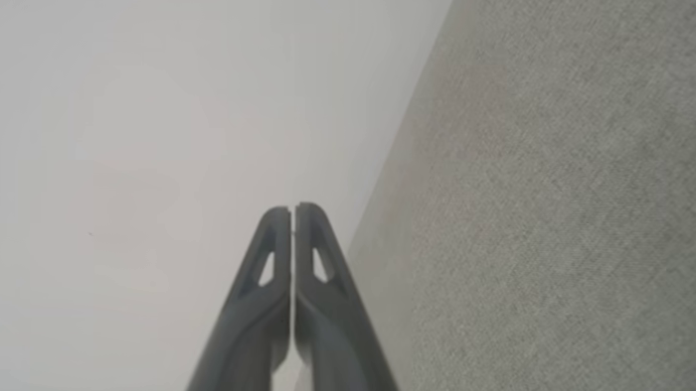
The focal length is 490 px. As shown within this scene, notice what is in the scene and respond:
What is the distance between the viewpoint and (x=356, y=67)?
59.8cm

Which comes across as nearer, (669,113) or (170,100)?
(669,113)

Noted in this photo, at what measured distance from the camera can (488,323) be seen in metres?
0.255

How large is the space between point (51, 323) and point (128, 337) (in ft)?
0.418

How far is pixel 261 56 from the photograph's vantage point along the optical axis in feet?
1.870

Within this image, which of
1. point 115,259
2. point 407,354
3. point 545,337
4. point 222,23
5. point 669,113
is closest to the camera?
point 669,113

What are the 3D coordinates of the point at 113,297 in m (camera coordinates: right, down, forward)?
(-0.371, 0.163, 0.767)

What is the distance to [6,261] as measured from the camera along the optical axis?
69.1 cm

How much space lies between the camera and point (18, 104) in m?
0.552

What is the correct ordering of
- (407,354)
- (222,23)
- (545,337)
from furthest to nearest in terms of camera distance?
(222,23) > (407,354) > (545,337)

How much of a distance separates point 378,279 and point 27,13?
0.472 metres

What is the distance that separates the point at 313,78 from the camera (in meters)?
0.600

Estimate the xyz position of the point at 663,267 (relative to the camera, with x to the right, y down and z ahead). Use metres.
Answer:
(0.099, 0.022, 0.171)

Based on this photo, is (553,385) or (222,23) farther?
(222,23)

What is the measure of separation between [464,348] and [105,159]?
52.7 cm

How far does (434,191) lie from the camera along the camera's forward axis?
1.097 ft

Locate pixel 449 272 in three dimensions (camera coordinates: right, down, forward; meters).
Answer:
(0.057, 0.043, 0.298)

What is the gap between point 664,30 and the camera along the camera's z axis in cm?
17.7

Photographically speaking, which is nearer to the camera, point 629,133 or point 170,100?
point 629,133

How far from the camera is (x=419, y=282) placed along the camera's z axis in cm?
33.3

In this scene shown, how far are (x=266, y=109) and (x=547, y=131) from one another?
0.437 metres

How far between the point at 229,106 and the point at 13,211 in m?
0.348

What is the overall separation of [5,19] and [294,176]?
1.324ft
